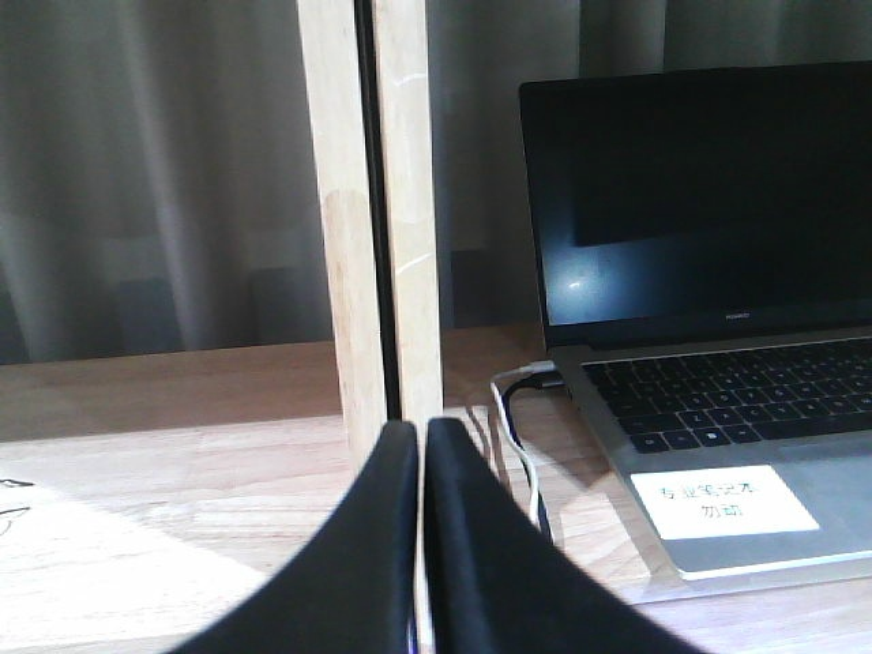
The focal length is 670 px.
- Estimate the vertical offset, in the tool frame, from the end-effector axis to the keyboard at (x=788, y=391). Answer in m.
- The gripper should go 0.143 metres down.
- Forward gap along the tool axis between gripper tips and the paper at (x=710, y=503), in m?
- About 0.177 metres, forward only.
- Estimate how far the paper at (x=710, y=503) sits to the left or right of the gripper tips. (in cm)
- Looks like 15.0 centimetres right.
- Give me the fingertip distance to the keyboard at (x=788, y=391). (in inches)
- 15.4 inches away.
